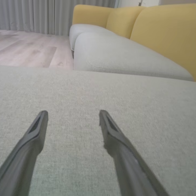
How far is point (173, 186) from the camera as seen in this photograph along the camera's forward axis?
159 mm

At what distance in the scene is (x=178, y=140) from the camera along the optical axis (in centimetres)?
21.7

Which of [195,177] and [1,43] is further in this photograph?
[1,43]

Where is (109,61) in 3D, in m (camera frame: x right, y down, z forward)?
(0.050, -0.166, 0.643)

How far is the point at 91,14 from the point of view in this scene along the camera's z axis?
252.5cm

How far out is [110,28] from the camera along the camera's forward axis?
7.525 ft

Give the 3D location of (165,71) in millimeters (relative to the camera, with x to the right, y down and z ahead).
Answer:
(308, -124, 686)

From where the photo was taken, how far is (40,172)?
0.133 m

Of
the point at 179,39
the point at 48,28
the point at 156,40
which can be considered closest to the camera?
the point at 179,39

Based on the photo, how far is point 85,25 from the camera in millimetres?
2153

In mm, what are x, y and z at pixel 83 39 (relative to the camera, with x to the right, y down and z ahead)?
(-127, -494, 1145)

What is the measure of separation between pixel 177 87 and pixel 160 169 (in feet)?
0.931

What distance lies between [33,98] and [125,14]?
1.897m

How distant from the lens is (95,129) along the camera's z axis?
0.199 meters

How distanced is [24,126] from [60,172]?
0.274ft

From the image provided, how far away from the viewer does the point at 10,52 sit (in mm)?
1595

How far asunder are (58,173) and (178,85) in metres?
0.413

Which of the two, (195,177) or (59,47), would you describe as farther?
(59,47)

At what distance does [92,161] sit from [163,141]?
11.3 centimetres

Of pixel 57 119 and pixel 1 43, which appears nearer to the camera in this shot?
pixel 57 119

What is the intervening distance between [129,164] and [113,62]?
0.614m

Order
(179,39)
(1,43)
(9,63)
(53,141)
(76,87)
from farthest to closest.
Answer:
(1,43) → (9,63) → (179,39) → (76,87) → (53,141)

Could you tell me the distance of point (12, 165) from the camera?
0.054 metres
